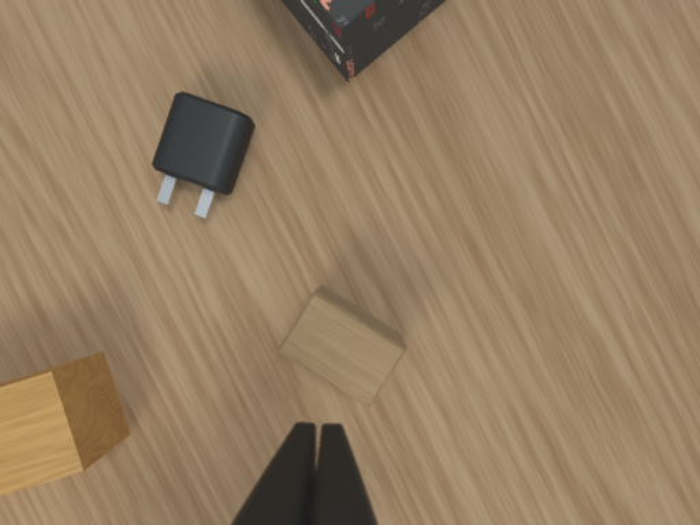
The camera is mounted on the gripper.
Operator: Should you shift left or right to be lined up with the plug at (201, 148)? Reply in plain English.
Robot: Measured against the claw, the plug at (201, 148) lies left.
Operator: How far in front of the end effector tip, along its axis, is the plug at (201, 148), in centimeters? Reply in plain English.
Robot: Depth-wise, along the approach, the plug at (201, 148) lies in front of the fingers by 18 centimeters.
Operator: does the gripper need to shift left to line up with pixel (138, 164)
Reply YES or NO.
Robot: YES.
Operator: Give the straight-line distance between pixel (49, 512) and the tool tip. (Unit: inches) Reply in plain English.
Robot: Right now, pixel (49, 512) is 11 inches from the gripper tips.
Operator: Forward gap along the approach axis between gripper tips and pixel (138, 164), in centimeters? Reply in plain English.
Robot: The fingertips would draw level with pixel (138, 164) after a forward move of 21 centimeters.
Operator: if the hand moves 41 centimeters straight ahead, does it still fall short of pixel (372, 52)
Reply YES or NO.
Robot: NO.
